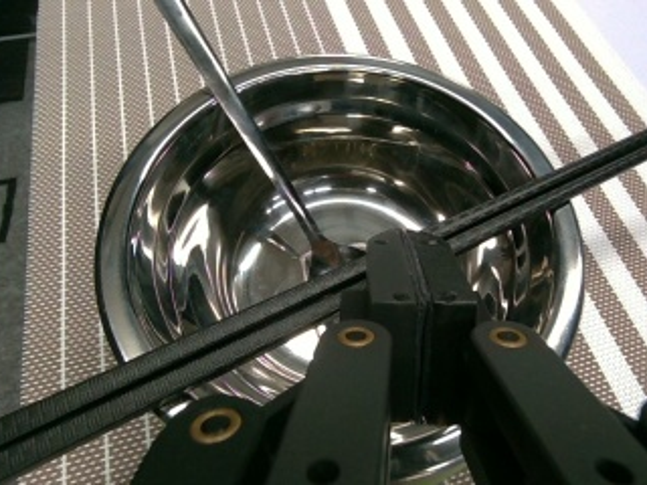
1. Where along the depth axis is the spot at (413, 160), counting from the camera? I need it in centimetres.
Approximately 16.8 centimetres
2. The spot at (421, 356) is how far from the camera? I need it in centimetres.
Approximately 7.8 centimetres
3. What's the distance from my viewpoint to the spot at (172, 267)? I need it in centimetres.
Approximately 14.3 centimetres
4. Give me the range from the camera to the spot at (419, 138). I need it in centimetres.
Approximately 16.3 centimetres
